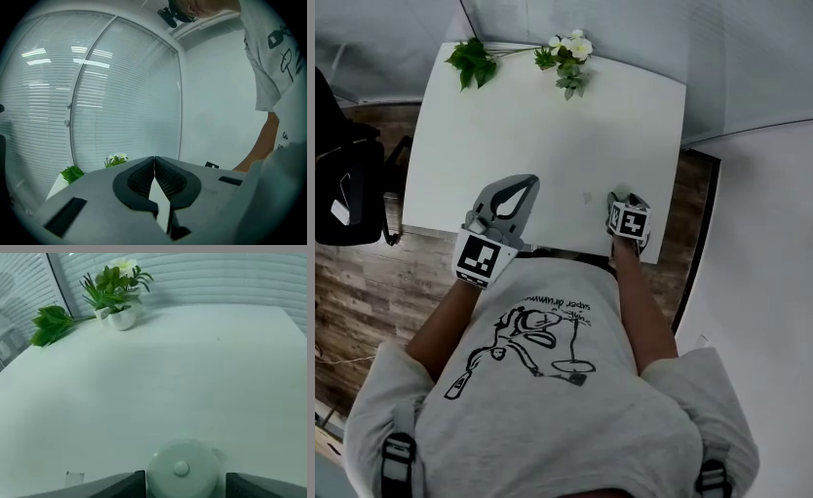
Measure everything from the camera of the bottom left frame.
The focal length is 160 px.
The white tabletop @ [190, 365] is at a depth of 0.197 m.
Seen from the camera, of the point at [291, 393] and the point at [270, 332] the further one is the point at [270, 332].
Relative to the camera, the point at [233, 371] sits at a depth of 0.167 m.
